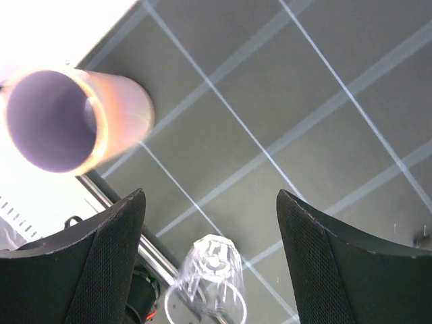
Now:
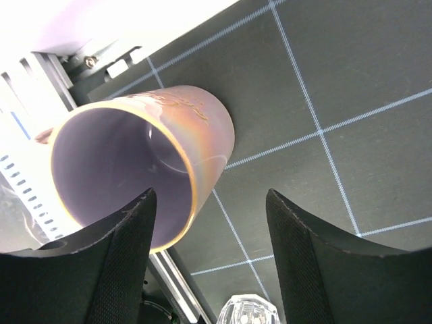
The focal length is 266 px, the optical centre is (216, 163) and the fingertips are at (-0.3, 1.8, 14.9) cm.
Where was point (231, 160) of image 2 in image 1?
[156, 125]
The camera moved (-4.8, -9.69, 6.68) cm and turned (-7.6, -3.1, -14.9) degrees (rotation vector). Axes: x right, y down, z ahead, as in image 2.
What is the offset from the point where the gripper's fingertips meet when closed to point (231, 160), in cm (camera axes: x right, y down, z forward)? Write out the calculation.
Same point in image 1: (156, 125)
Lens distortion: small
Corrected for the turn = (156, 125) rotated by (7.6, 3.1, 14.9) degrees = (186, 76)
Disparity in y = 76 - 160 = -84 px
Pixels from centre = 76 - 163 = -87 px
Depth = (focal length * move down - pixels from centre * move ahead) / disparity = (266 * (-9.69) - (-87) * 6.68) / (-84) = (-2577.54 - (-581.16)) / (-84) = -1996.38 / (-84) = 23.8 cm
Right of the camera = (x - centre x) * depth / focal length = (231 - 216) * 23.8 / 266 = 1.3 cm
Down from the camera = (y - centre y) * depth / focal length = (160 - 163) * 23.8 / 266 = -0.3 cm
Offset = (right, down, depth) - fingertips = (1.3, -0.3, 23.8) - (-0.3, 1.8, 14.9) = (1.6, -2.1, 8.9) cm
Between the fingers? no
